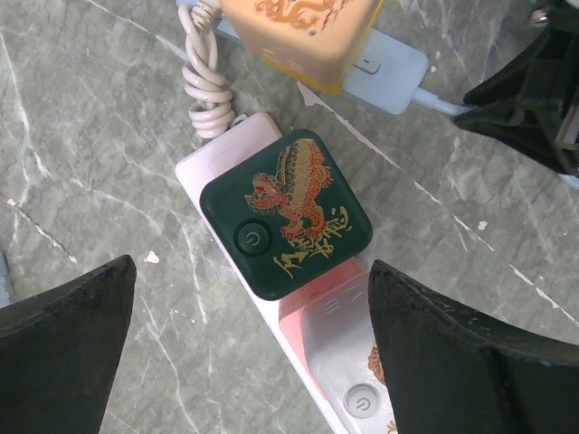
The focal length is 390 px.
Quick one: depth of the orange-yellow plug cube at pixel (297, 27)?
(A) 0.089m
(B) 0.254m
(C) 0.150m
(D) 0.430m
(C)
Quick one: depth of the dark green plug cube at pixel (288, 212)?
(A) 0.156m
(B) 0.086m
(A)
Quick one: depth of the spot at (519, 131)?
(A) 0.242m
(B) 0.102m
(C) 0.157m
(A)
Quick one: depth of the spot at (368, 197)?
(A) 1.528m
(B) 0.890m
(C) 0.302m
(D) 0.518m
(C)
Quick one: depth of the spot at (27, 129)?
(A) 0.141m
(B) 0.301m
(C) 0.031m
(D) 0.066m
(B)
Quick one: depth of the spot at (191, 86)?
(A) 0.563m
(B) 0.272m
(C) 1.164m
(B)
